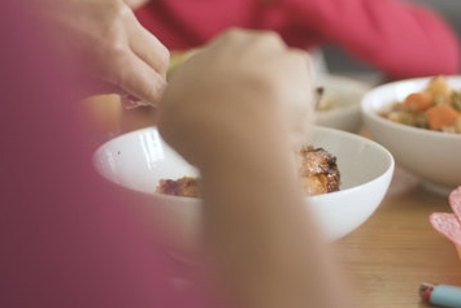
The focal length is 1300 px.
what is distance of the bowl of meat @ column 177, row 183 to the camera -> about 81.7 cm
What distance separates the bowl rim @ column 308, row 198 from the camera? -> about 78.0 cm
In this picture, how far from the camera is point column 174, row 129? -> about 63.1 cm
